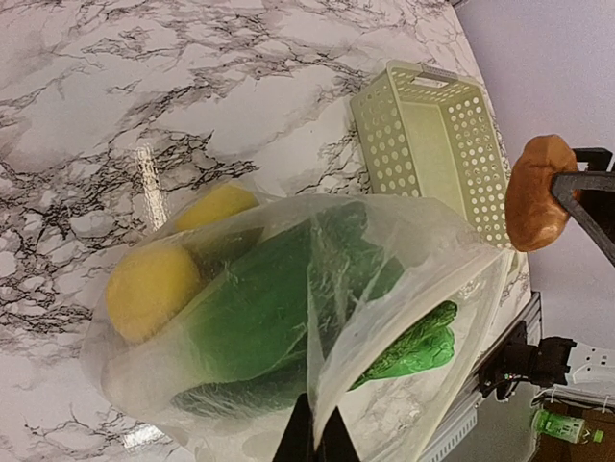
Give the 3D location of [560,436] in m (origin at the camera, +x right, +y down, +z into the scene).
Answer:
(0.635, 0.510, 0.557)

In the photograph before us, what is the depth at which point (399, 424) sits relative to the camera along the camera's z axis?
0.387 m

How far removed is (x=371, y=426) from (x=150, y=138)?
1.347ft

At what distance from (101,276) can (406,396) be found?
393 millimetres

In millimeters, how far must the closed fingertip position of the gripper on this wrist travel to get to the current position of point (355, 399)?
298

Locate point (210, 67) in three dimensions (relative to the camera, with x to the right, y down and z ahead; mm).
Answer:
(-105, -173, 289)

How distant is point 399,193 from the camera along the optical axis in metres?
0.340

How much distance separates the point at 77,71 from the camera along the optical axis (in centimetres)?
22.0

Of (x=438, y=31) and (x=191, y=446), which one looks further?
(x=438, y=31)

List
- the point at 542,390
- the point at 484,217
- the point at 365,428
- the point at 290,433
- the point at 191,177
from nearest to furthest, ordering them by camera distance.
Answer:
the point at 290,433, the point at 191,177, the point at 365,428, the point at 484,217, the point at 542,390

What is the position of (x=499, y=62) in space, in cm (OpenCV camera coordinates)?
(40.9, -38.6, 56.3)

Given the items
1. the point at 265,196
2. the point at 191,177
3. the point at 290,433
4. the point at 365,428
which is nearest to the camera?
the point at 290,433

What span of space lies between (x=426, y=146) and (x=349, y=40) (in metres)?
0.186

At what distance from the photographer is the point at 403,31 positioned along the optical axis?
0.450 m

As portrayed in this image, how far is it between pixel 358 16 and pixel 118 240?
432mm

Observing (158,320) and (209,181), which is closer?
(158,320)

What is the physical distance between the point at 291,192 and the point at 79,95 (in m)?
0.233

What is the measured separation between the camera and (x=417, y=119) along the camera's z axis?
1.433ft

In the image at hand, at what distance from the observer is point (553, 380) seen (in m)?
0.415

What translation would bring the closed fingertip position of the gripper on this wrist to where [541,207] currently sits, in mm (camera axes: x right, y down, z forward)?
(147, -73, 81)

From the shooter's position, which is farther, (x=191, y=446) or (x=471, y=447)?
(x=471, y=447)

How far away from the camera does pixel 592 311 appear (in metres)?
0.536

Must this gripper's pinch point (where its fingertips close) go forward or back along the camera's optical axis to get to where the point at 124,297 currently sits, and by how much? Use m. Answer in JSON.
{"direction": "forward", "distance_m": 0.111}

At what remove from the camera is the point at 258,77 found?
0.315 meters

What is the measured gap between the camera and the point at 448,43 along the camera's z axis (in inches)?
20.46

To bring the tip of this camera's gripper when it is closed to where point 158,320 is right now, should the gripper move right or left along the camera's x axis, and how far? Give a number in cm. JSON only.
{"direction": "left", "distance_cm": 10.7}

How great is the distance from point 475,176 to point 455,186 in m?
0.036
